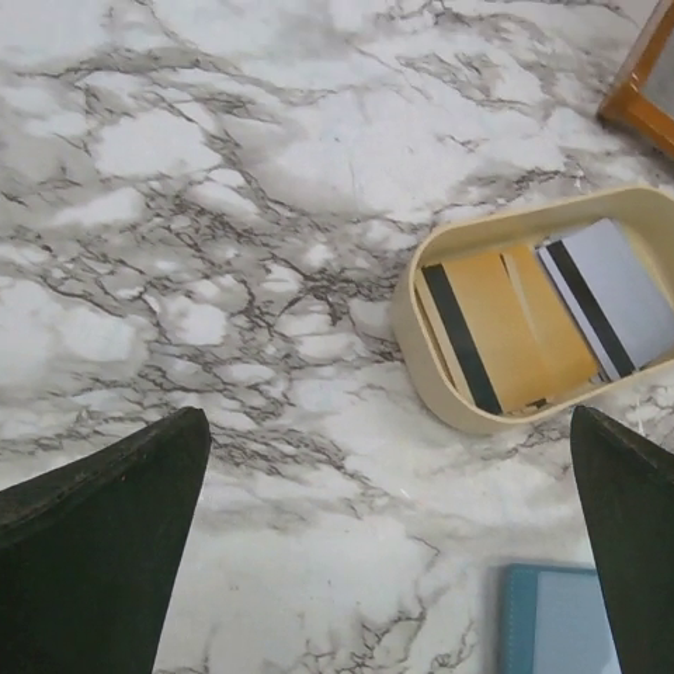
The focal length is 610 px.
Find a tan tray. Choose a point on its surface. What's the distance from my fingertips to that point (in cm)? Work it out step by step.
Where the fingertips would meet: at (387, 421), depth: about 14.9 cm
Tan tray: at (653, 216), depth: about 36.3 cm
Ahead = object depth - fingertip depth = 36.3 - 14.9 = 21.4 cm
Right of the fingertips: about 14.9 cm
Down from the fingertips: about -9.5 cm
Total distance = sqrt(ahead^2 + right^2 + down^2) = sqrt(21.4^2 + 14.9^2 + (-9.5)^2) = 27.8 cm
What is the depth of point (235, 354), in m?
0.287
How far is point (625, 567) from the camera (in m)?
0.112
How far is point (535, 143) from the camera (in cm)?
38.8
